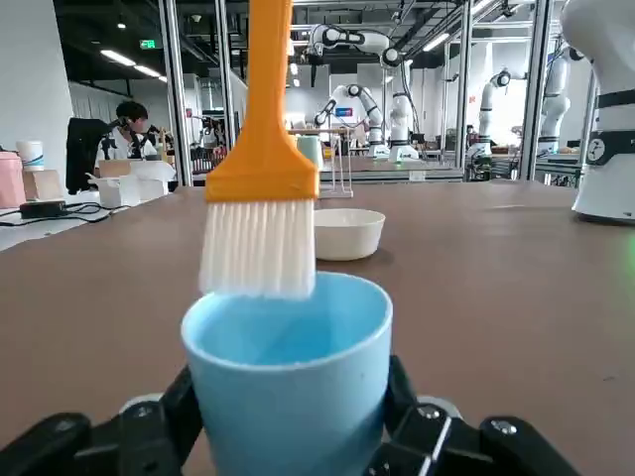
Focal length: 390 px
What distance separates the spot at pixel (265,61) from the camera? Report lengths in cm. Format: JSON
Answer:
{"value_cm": 12.2}
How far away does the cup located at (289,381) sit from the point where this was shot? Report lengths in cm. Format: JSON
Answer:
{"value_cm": 10.0}
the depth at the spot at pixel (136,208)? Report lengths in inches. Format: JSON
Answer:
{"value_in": 36.5}
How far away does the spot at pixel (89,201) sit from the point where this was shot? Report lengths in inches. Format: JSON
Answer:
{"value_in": 42.1}
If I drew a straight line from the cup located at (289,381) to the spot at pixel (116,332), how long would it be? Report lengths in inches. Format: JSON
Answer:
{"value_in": 10.0}
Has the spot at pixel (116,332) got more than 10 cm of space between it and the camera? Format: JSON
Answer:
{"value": true}
